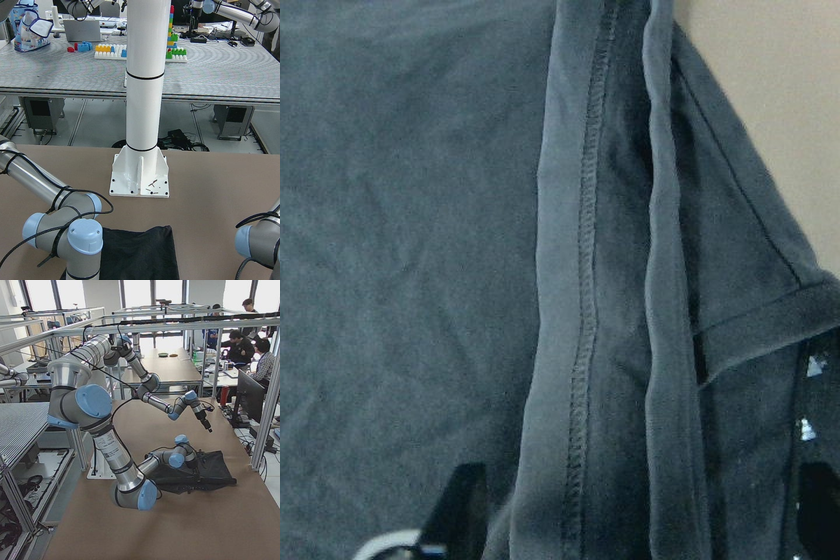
I want to know how far the clothes at pixel (598, 293) is from the camera. Round it. About 7 inches from the camera.
What depth would a depth sensor at the camera report for the point at (780, 215)? Round it. Roughly 7 inches from the viewpoint.
If I drew a straight line from the clothes at pixel (598, 293) to the point at (780, 215), how long would it be? Round it. Estimated: 3 inches.
Estimate the distance between the camera and the point at (454, 271). Round it. Approximately 7 inches.
